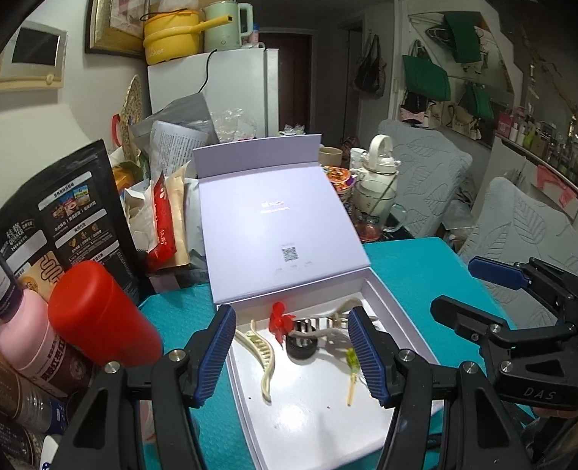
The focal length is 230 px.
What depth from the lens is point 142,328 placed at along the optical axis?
0.231 metres

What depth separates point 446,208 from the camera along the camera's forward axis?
0.603 meters

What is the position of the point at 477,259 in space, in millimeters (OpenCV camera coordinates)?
(159, 17, 149)

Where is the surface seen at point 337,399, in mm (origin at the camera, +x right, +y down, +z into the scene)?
(58, 192, 221)

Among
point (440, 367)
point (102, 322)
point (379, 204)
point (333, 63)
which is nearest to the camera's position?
point (440, 367)

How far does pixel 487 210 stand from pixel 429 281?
0.911 ft

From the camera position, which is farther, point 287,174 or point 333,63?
point 333,63

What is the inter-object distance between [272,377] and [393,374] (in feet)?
0.743

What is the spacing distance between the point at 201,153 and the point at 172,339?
0.290 m

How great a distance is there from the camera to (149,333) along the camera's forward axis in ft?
0.798

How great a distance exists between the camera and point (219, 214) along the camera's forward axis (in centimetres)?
33.7

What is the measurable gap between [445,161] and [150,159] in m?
0.820

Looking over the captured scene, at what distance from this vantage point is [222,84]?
72.2cm

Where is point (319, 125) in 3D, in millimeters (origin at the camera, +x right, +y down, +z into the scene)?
(471, -1704, 3308)

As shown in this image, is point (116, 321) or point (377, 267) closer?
point (116, 321)

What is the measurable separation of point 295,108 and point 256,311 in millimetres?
3771

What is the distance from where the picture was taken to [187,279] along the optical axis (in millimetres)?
342

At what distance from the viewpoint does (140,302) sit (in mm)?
311

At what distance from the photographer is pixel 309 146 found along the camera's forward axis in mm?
400

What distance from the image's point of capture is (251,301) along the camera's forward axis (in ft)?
0.926

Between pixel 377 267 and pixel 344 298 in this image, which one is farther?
pixel 377 267

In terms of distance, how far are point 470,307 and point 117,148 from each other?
0.854 m

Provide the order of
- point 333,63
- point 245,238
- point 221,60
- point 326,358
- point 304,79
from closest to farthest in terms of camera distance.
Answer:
point 326,358, point 245,238, point 221,60, point 333,63, point 304,79
